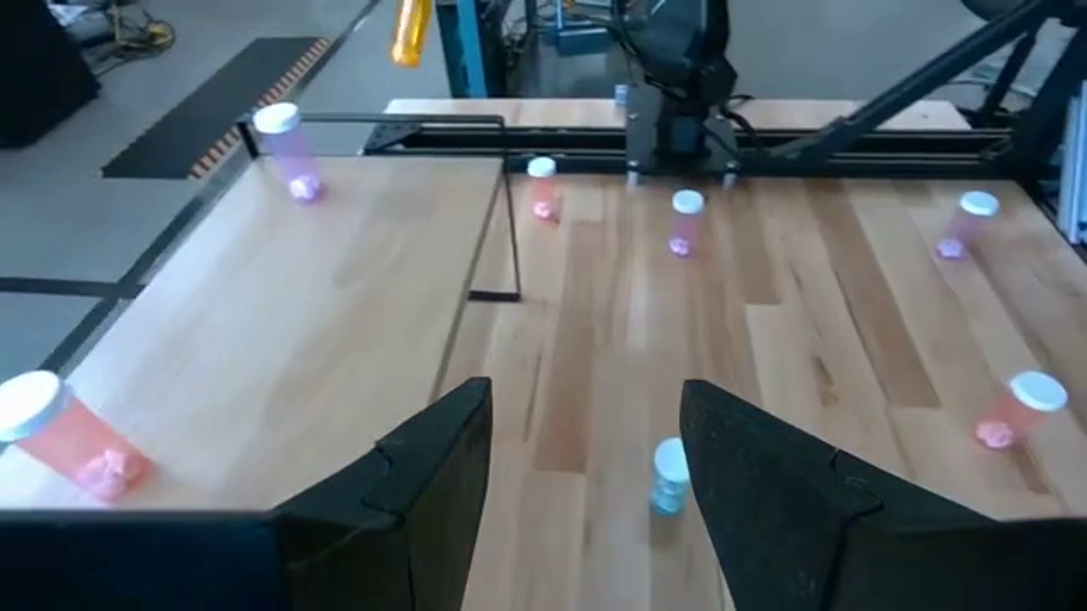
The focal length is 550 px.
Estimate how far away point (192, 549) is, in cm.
3.4
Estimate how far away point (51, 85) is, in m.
2.695
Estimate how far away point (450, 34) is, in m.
1.801
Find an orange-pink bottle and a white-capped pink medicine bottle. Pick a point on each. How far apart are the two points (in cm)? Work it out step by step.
Orange-pink bottle: pixel (51, 425), depth ≈ 20.5 cm
White-capped pink medicine bottle: pixel (277, 119), depth ≈ 34.5 cm
Gap in the image plane ≈ 16.5 cm
Depth gap = 34.5 - 20.5 = 14.0 cm
Straight-line distance = √(gap in the image plane² + depth gap²) = √(16.5² + 14.0²) = 21.6 cm
